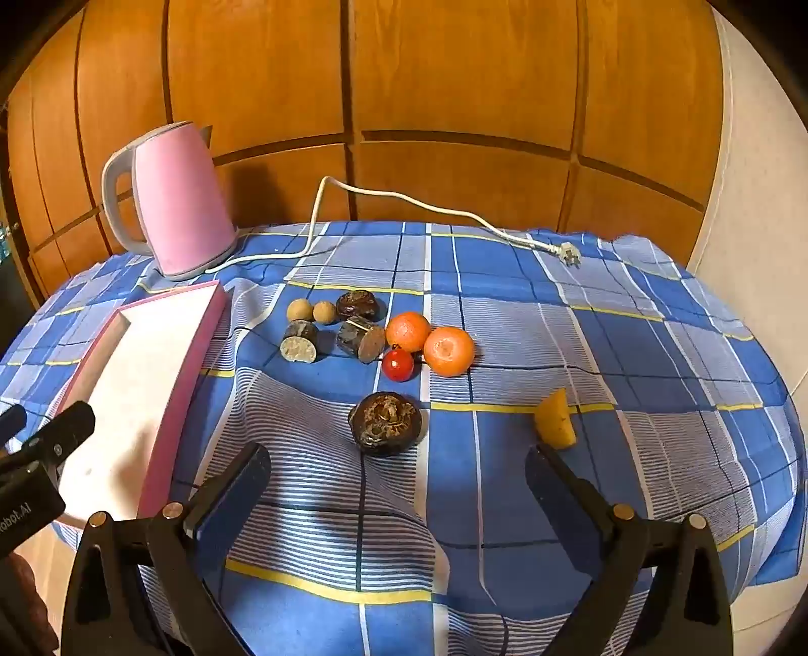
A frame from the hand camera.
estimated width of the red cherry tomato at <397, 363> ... 0.025 metres
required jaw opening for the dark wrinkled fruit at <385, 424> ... 0.048 metres
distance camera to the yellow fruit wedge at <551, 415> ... 0.204 metres
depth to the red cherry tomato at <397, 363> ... 0.247 metres
